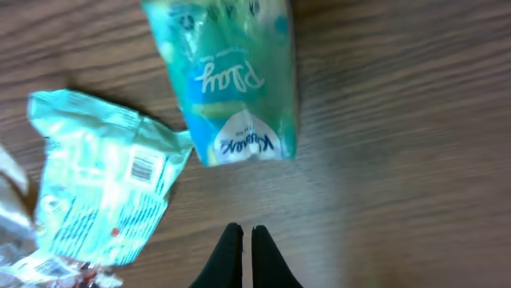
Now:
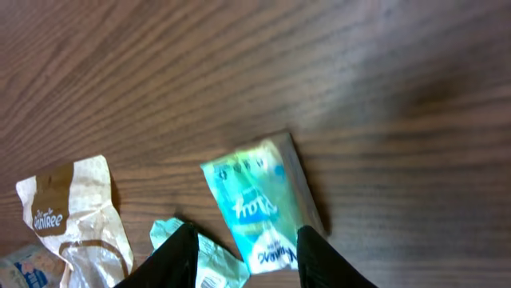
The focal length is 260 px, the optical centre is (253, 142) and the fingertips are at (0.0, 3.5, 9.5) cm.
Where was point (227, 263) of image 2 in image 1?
[161, 136]
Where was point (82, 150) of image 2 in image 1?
out of view
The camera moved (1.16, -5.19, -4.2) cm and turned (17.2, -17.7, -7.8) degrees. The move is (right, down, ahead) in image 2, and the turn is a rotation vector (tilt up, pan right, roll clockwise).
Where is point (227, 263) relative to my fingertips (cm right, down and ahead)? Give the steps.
In image 1: (161, 136)
Lens distortion: small
Without the rotation = (161, 136) rotated by (-17.2, 17.7, 7.8) degrees = (240, 207)
Disparity in y = 207 - 263 = -56 px
Pixels from centre = 207 - 142 = 65 px
Depth = (focal length * move down - pixels from centre * move ahead) / disparity = (260 * (-5.19) - 65 * (-4.2)) / (-56) = (-1349.4 - (-273)) / (-56) = -1076.4 / (-56) = 19.2 cm
Right of the camera = (x - centre x) * depth / focal length = (227 - 253) * 19.2 / 260 = -1.9 cm
Down from the camera = (y - centre y) * depth / focal length = (263 - 142) * 19.2 / 260 = 8.9 cm
Offset = (right, down, depth) - fingertips = (-1.9, 8.9, 19.2) - (0.0, 3.5, 9.5) = (-1.9, 5.4, 9.7) cm
If I closed now, would that point be between the fingertips? no
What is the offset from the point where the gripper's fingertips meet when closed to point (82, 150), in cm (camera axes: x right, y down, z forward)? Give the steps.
In image 1: out of view, so can't triangulate
Depth: about 24.8 cm
Right of the camera: about -16.5 cm
Down from the camera: about 0.8 cm
Offset = (right, down, depth) - fingertips = (-16.5, 0.8, 24.8) - (0.0, 3.5, 9.5) = (-16.5, -2.7, 15.3) cm
If I closed now, would that point be between the fingertips? no
